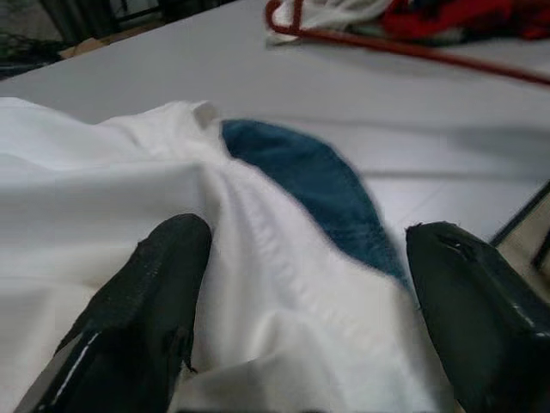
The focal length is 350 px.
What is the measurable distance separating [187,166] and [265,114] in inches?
9.35

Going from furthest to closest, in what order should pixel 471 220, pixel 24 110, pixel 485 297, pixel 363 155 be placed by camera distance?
pixel 363 155 → pixel 471 220 → pixel 24 110 → pixel 485 297

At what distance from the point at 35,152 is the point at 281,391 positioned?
132 millimetres

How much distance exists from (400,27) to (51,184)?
15.28 inches

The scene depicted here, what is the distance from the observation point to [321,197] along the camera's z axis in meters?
0.221

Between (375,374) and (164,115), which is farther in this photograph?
(164,115)

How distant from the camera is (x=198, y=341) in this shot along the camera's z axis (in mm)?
83

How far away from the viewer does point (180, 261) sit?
77 mm

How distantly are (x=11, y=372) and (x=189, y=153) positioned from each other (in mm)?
120

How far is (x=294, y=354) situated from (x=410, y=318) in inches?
1.38

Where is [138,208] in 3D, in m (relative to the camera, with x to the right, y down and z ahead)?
(-0.041, 0.000, 0.101)

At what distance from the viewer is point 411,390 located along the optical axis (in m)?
0.079

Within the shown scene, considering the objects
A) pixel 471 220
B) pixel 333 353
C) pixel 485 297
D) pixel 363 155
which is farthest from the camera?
pixel 363 155

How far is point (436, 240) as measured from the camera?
83mm

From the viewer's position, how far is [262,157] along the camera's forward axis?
0.265 m

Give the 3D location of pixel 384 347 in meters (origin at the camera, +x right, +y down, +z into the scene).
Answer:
(0.027, 0.036, 0.089)

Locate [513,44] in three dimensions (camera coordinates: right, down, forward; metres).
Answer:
(0.247, -0.174, 0.358)

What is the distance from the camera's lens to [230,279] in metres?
0.092

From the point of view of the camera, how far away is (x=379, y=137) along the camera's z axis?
10.63 inches

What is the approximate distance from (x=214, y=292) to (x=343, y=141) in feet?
0.691

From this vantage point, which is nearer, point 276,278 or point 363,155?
point 276,278

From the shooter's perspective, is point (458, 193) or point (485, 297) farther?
point (458, 193)

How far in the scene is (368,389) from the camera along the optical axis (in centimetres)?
8.0
